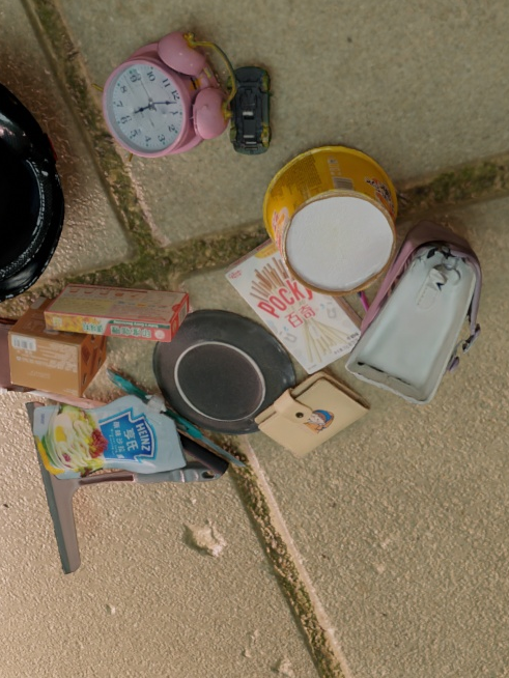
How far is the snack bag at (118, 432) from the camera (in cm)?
122.0
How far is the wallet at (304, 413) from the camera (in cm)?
112.7
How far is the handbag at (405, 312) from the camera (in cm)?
90.9
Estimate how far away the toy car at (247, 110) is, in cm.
97.4
